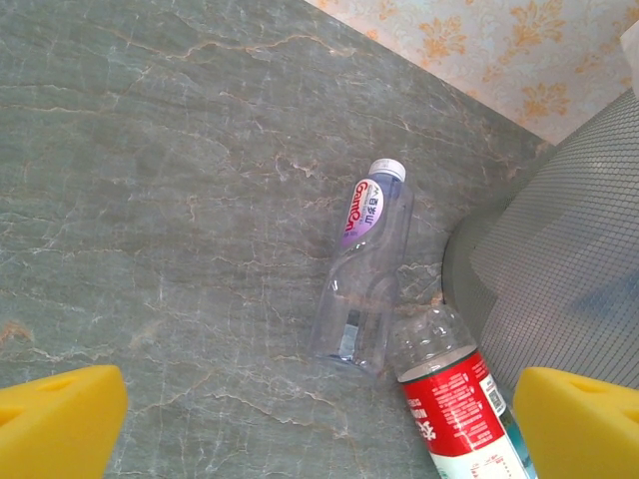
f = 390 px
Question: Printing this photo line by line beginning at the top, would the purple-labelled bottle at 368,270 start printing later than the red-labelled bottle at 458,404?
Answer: no

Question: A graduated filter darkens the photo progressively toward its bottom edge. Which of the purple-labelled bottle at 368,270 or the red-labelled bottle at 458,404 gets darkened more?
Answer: the red-labelled bottle

